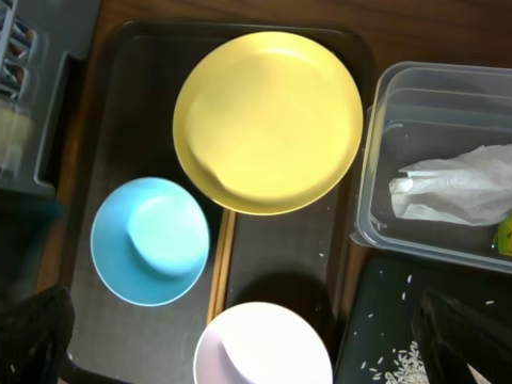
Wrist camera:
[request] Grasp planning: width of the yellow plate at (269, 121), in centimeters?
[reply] 18.8 cm.
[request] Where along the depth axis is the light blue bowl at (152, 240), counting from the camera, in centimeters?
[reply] 36.9 cm.
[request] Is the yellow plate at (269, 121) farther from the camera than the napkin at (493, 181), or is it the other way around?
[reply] The yellow plate.
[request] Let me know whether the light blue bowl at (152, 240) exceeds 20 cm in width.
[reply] No.
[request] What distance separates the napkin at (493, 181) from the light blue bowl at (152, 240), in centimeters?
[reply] 32.5 cm.
